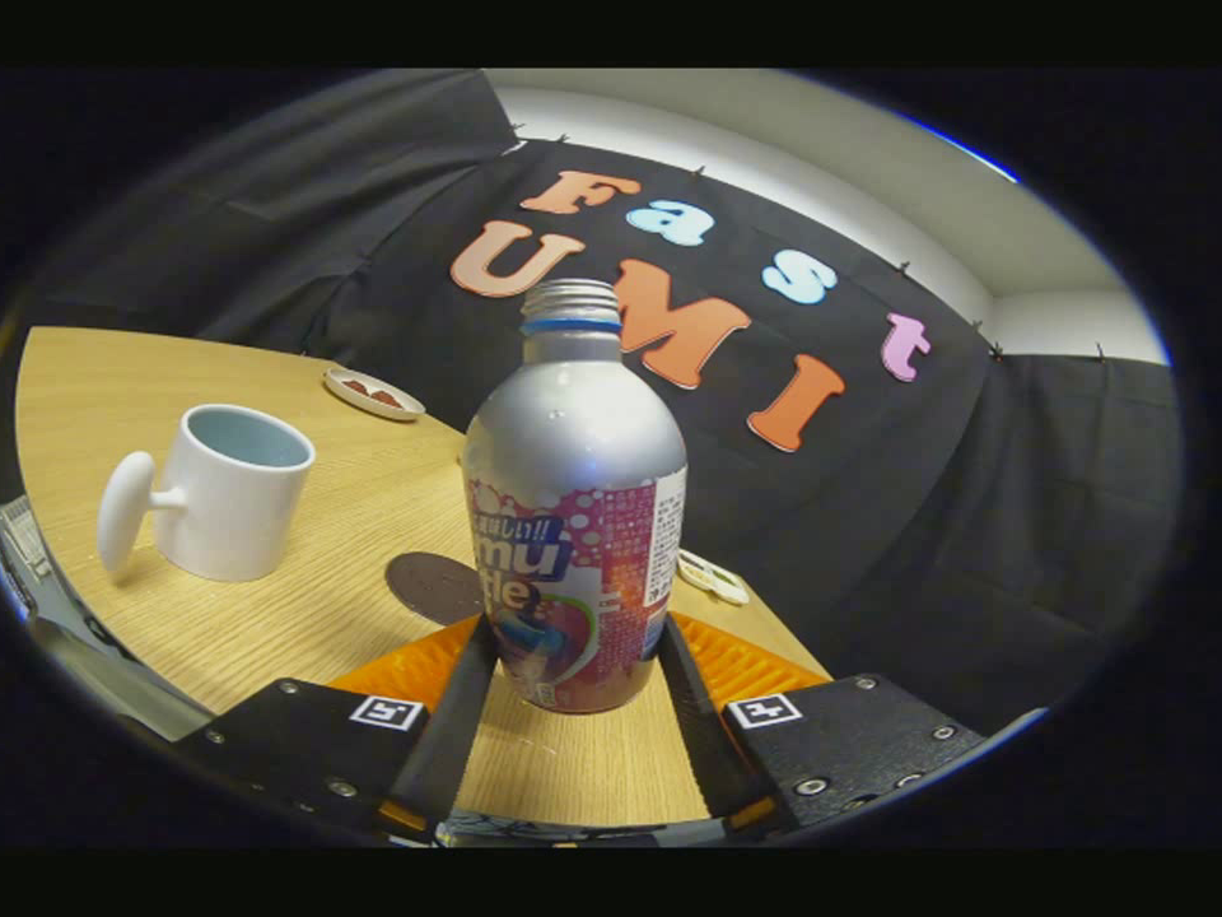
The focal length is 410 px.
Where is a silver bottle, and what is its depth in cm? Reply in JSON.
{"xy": [574, 508], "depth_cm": 9.9}
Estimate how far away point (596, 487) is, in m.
0.098
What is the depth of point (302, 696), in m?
0.065
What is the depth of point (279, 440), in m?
0.212
